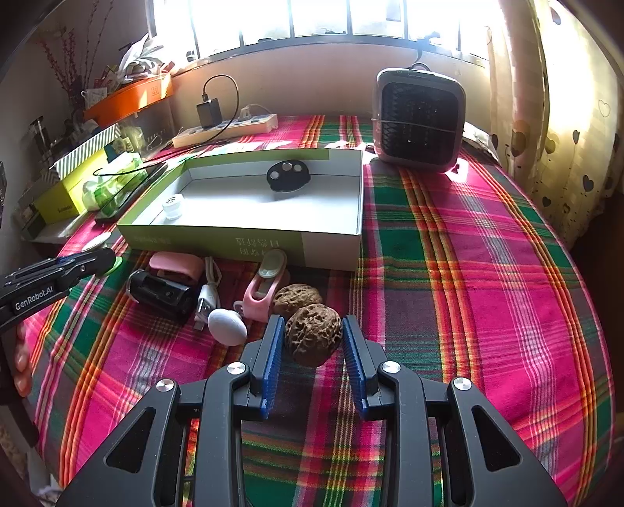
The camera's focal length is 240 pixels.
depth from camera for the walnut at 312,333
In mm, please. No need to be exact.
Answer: 103 mm.
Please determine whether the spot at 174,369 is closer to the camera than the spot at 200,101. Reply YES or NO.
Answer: YES
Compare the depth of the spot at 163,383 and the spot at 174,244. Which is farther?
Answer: The spot at 174,244 is further.
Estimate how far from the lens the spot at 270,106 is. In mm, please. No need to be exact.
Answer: 528 mm, roughly.
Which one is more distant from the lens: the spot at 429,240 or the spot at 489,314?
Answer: That would be the spot at 429,240.
